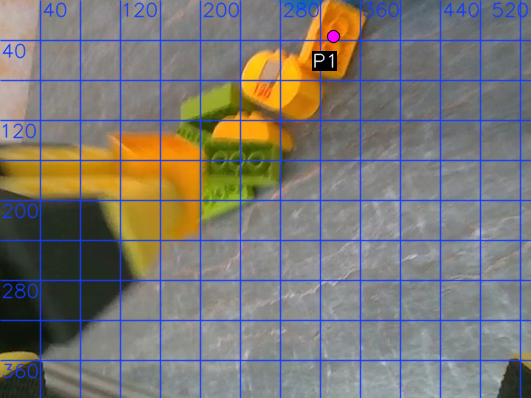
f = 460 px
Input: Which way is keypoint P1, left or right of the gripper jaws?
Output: right
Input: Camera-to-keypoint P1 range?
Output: about 13.2in
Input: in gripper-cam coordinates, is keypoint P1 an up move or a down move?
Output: up
